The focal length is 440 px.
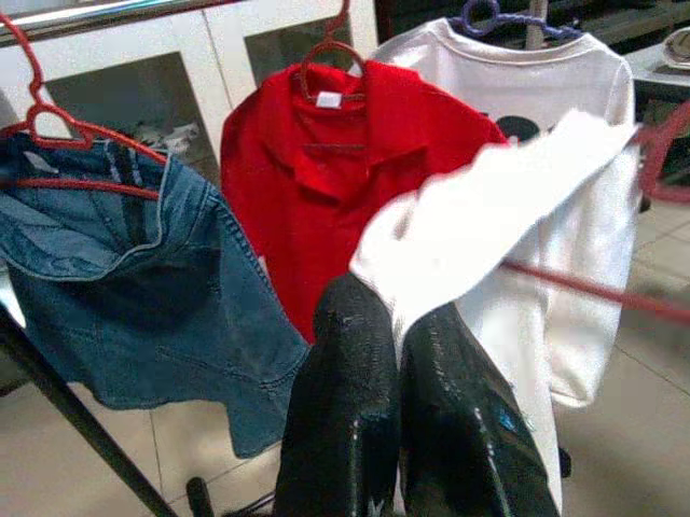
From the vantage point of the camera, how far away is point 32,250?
39.1cm

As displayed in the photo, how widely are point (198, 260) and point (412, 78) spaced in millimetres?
269

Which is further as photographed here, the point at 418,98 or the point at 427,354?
the point at 418,98

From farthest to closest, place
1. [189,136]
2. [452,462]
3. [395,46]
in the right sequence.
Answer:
[189,136], [395,46], [452,462]

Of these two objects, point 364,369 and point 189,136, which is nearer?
point 364,369

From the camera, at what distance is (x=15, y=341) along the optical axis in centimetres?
41.5

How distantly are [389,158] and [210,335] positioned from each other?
266 millimetres

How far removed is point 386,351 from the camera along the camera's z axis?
67mm

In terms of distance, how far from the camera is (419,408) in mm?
62

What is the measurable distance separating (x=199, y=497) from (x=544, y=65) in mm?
960

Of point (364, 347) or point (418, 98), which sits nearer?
point (364, 347)

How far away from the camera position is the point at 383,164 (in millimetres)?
477

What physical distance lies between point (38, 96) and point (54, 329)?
10.45 inches

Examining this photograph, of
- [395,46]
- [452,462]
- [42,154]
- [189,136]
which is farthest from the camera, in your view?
[189,136]

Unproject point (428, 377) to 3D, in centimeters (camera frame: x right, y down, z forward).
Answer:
(1.2, 1.7, 6.3)

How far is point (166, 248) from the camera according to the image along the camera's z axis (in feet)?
1.16

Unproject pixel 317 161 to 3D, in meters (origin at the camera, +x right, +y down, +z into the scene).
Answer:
(-0.035, -0.111, 0.500)

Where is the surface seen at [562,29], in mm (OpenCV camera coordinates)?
(246, -264, 501)

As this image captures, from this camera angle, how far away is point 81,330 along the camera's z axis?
0.48 metres

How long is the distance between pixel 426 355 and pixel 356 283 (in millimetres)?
21

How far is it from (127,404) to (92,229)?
0.818 feet

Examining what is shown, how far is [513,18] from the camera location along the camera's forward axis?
50.4 centimetres

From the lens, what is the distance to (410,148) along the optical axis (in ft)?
1.49
